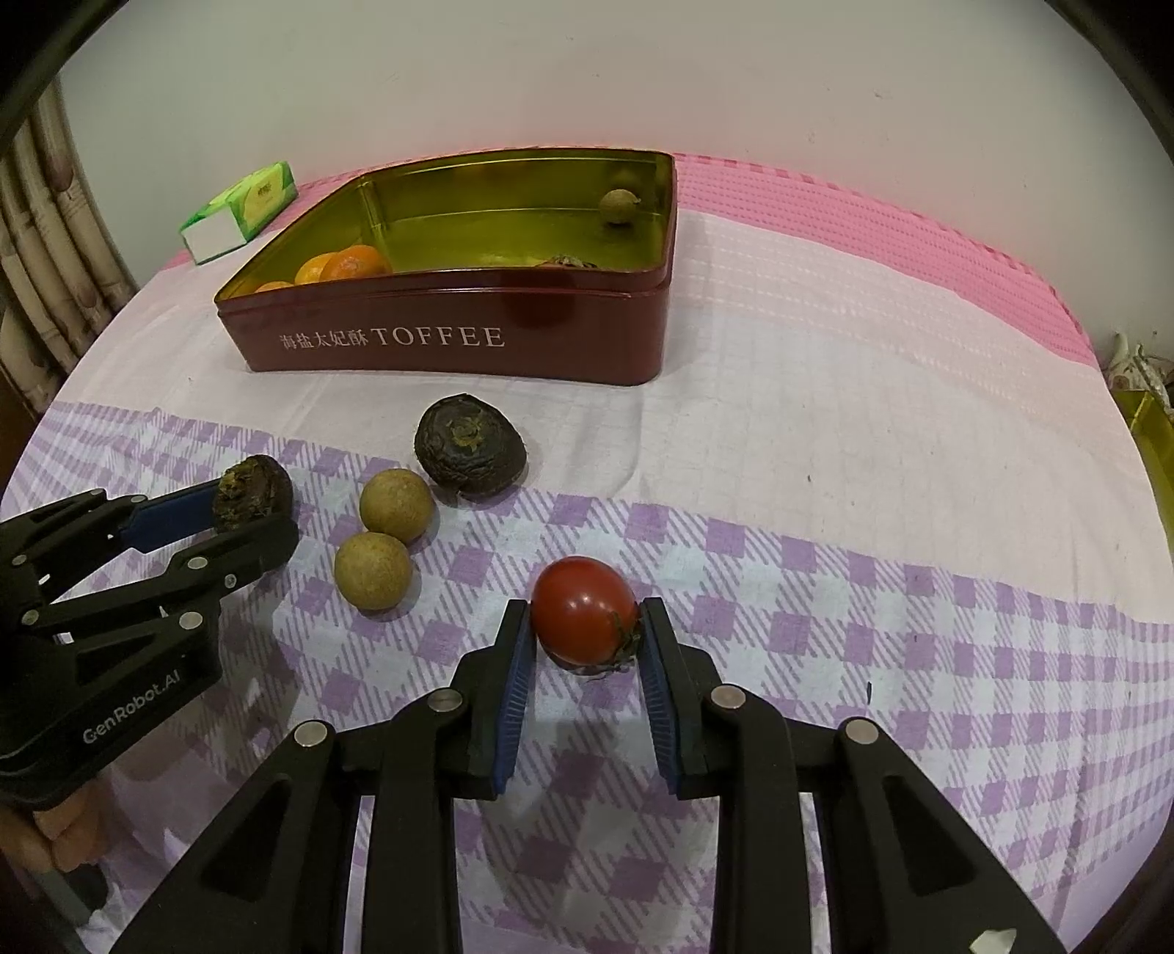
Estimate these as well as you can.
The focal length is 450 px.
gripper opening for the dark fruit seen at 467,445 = 31 millimeters
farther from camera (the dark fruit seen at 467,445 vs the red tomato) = The dark fruit
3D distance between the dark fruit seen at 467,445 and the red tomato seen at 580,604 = 64 millimeters
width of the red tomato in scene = 27 millimeters
